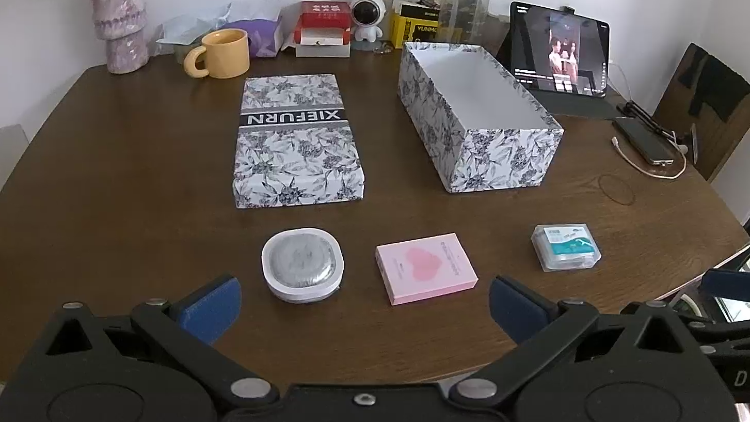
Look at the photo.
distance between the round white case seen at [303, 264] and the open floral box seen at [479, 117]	408mm
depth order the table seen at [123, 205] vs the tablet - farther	the tablet
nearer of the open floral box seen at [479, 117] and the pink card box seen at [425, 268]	the pink card box
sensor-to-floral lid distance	499mm
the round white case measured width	80mm
